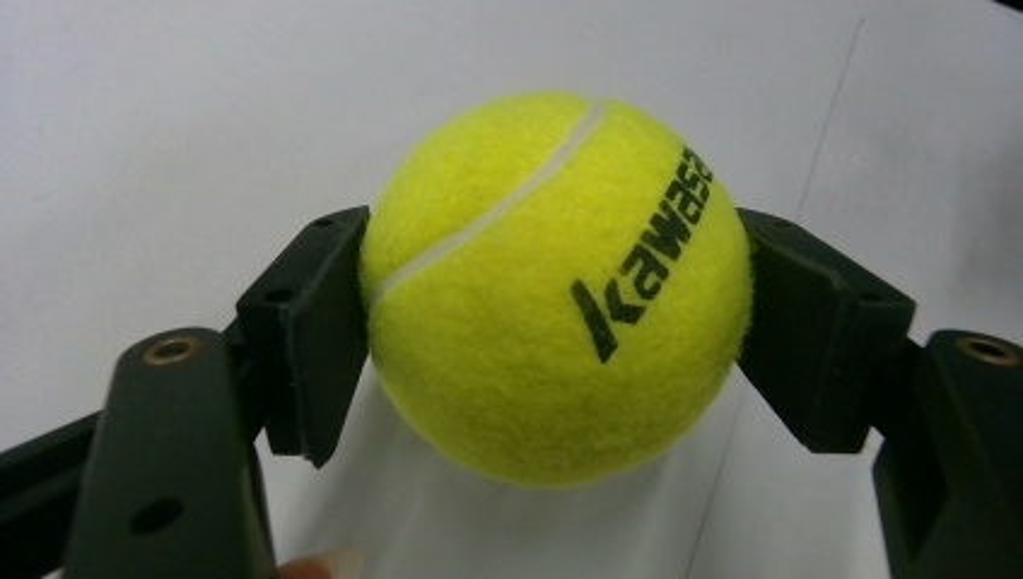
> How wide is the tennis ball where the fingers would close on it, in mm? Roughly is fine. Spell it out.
Sixty-two millimetres
